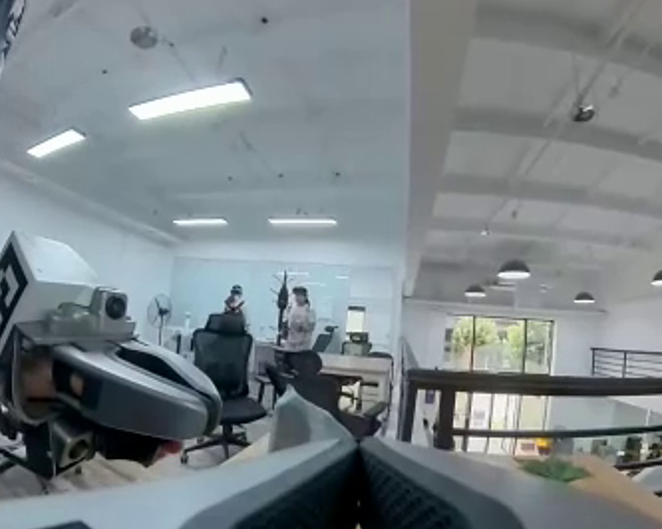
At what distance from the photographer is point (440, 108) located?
127.4cm

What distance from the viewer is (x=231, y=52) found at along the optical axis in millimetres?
2785

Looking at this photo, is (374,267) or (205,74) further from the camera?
(374,267)

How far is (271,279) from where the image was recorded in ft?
20.429

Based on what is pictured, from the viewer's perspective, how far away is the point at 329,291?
603.6cm

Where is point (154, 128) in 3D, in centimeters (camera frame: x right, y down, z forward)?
(-267.5, -206.9, 408.5)

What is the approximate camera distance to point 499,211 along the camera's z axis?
5.195 meters

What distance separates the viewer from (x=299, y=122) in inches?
153.59

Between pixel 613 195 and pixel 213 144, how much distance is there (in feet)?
22.327

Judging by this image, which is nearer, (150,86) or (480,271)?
(150,86)

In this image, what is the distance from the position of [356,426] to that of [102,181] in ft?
20.532

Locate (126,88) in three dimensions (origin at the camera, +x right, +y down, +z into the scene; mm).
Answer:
(-2598, -2237, 3199)

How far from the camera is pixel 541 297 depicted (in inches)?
233.63

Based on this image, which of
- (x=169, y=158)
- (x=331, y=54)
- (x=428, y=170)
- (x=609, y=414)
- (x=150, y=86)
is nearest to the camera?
(x=428, y=170)

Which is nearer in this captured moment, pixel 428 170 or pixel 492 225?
pixel 428 170

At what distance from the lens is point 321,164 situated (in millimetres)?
4910

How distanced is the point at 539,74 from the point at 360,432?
3683 mm

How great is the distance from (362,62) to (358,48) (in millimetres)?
181

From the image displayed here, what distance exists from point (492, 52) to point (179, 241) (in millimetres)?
6792

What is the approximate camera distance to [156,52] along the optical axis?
2.709 meters

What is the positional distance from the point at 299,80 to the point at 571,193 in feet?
15.172

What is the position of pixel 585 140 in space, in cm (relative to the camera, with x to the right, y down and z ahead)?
(317.4, -166.2, 294.0)

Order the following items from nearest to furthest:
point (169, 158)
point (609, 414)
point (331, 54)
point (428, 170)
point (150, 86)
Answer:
point (428, 170) < point (331, 54) < point (150, 86) < point (169, 158) < point (609, 414)
